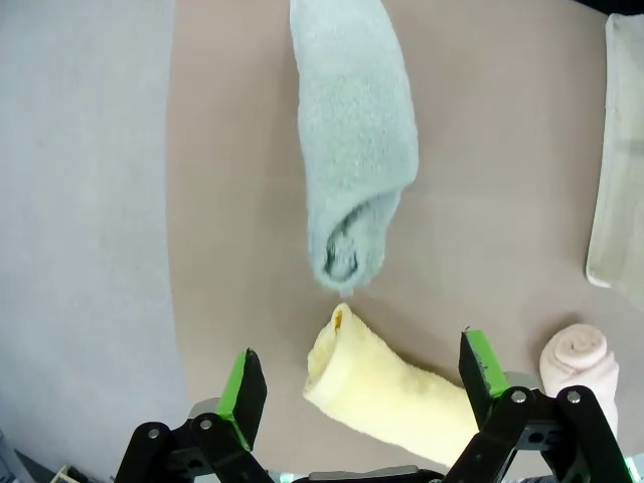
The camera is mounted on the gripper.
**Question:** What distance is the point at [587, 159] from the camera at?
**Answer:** I'd estimate 27.3 centimetres.

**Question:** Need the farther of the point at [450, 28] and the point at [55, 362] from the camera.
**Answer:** That's the point at [55, 362].

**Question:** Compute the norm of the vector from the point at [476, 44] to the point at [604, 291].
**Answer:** Looks like 28.5 centimetres.

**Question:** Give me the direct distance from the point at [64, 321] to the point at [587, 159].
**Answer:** Somewhere around 213.1 centimetres.

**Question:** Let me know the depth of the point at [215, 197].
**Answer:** Approximately 33.0 centimetres.

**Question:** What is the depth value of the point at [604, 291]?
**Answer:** 30.7 centimetres from the camera.

